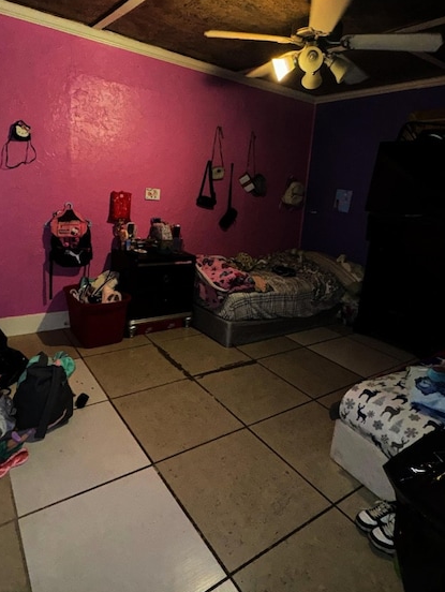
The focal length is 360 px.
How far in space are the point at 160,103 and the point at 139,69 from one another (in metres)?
0.35

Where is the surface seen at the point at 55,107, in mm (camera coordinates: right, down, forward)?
(-1408, -1587, 2747)

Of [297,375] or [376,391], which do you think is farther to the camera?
[297,375]

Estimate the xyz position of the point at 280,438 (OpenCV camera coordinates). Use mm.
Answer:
(324, 804, 2197)

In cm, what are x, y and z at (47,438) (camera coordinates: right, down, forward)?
(-97, 76, 199)

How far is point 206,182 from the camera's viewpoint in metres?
3.90

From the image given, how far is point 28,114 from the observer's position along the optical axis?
2.64 meters

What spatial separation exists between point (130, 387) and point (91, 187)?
72.3 inches

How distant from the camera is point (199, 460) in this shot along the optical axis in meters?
1.96

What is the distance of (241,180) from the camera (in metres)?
4.16

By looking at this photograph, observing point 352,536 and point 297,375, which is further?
point 297,375

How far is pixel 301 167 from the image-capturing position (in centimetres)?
467

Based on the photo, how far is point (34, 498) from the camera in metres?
1.64

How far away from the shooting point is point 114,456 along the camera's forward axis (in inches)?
75.4

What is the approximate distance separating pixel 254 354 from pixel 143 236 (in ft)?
5.31

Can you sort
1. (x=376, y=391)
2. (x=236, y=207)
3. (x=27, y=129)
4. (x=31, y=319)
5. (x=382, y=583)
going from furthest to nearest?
(x=236, y=207)
(x=31, y=319)
(x=27, y=129)
(x=376, y=391)
(x=382, y=583)

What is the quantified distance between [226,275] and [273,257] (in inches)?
48.0

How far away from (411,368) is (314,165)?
3386mm

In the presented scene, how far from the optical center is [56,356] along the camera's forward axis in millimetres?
2422

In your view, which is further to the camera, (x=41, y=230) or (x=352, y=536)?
(x=41, y=230)

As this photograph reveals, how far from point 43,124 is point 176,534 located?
296 centimetres

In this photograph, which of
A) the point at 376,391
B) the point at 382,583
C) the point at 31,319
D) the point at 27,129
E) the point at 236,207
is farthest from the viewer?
the point at 236,207

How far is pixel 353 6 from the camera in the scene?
2.20 m
